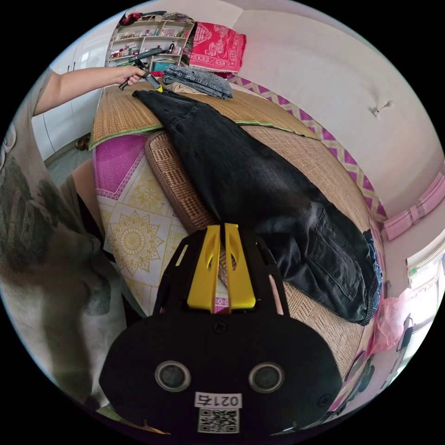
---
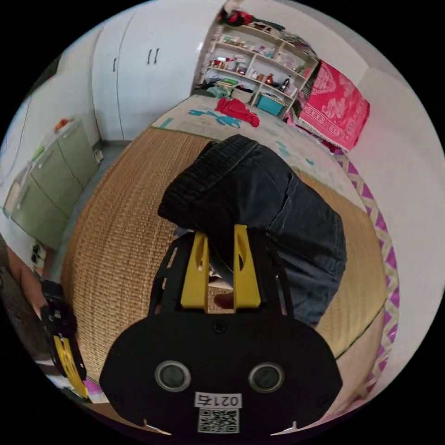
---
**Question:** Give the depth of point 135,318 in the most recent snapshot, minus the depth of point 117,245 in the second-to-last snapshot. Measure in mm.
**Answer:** 30

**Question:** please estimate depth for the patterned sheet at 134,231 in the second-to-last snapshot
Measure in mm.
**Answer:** 173

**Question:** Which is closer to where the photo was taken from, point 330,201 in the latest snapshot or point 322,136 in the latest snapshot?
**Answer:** point 330,201 in the latest snapshot

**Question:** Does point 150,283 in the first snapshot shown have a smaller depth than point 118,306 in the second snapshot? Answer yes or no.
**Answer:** yes

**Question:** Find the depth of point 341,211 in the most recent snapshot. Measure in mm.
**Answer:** 756

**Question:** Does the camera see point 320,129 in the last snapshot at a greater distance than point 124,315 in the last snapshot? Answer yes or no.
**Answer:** yes

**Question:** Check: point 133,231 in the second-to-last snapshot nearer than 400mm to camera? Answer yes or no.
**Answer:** yes

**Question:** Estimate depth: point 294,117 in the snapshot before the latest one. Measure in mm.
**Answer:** 1342

